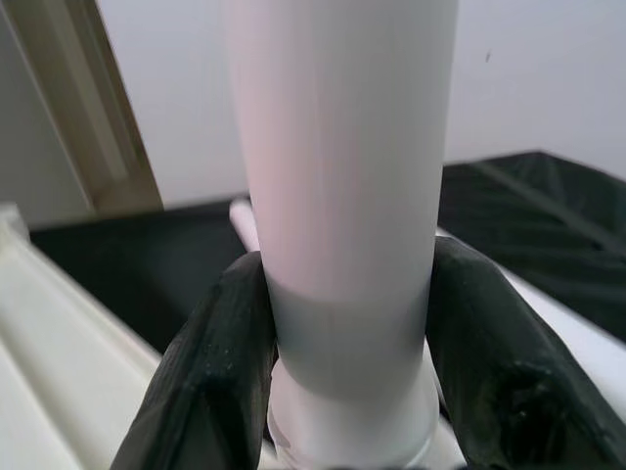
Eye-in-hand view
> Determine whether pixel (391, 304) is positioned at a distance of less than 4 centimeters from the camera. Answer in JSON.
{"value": false}
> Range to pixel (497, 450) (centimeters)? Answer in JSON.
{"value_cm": 6.1}
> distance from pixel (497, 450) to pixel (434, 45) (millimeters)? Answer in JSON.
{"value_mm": 62}
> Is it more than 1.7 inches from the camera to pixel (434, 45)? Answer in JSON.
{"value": true}
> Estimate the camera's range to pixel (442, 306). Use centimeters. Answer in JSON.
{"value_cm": 7.2}
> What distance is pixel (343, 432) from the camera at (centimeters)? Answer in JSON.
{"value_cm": 8.5}
